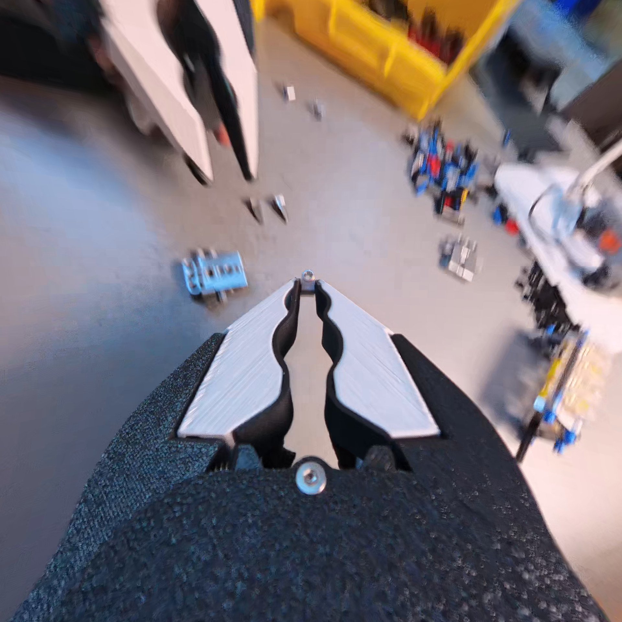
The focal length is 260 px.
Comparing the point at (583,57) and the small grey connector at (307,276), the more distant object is the point at (583,57).
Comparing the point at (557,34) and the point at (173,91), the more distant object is the point at (557,34).
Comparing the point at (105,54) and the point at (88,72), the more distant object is the point at (88,72).
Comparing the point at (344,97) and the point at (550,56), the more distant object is the point at (550,56).
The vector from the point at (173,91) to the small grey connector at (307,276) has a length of 10.7 cm.
